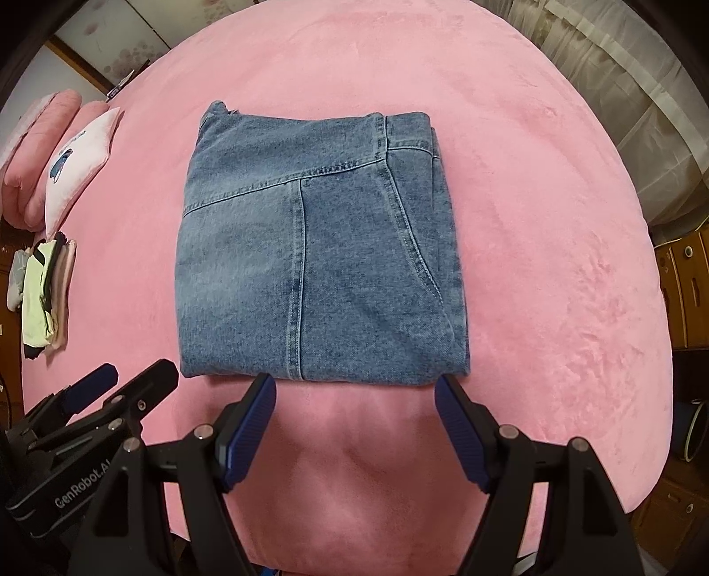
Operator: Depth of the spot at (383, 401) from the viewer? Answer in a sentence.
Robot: The spot at (383, 401) sits 22.4 cm from the camera.
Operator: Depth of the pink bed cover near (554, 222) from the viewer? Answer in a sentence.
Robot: The pink bed cover near (554, 222) sits 20.6 cm from the camera.
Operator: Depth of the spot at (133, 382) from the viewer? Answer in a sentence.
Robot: The spot at (133, 382) sits 9.3 cm from the camera.
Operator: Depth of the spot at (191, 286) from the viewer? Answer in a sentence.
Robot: The spot at (191, 286) sits 23.7 cm from the camera.
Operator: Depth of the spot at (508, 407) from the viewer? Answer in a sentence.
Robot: The spot at (508, 407) sits 19.3 cm from the camera.
